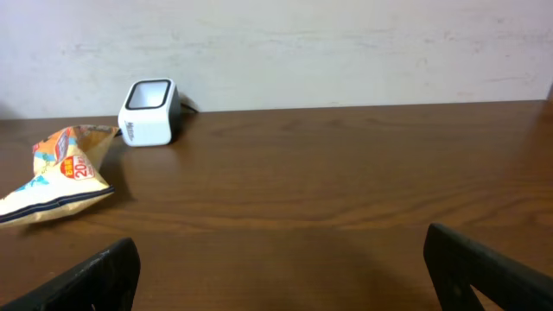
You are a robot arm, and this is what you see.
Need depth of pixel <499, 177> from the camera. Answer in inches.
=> Its depth is about 14.7 in.
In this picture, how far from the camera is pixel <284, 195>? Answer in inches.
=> Approximately 14.3 in.
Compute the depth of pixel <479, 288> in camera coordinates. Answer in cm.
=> Looks like 7.0 cm.
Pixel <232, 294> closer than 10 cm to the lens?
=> no
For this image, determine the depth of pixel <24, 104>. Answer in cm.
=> The camera is 62.2 cm from pixel <24, 104>.
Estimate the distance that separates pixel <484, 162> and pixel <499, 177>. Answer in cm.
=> It comes to 3.6 cm.
